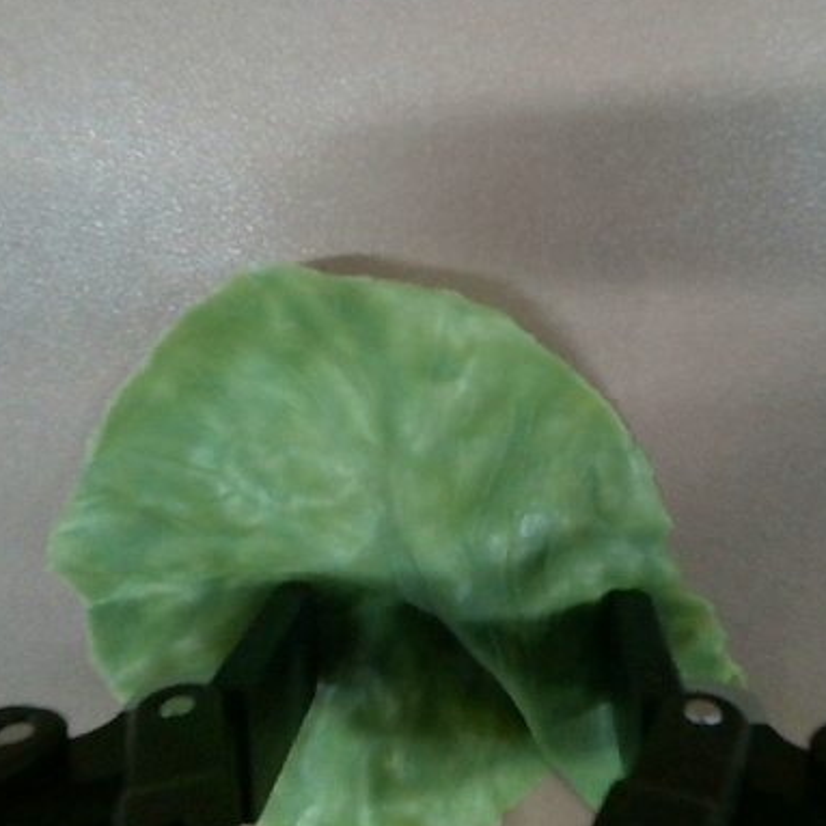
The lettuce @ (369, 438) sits 56 mm from the gripper's fingertips.
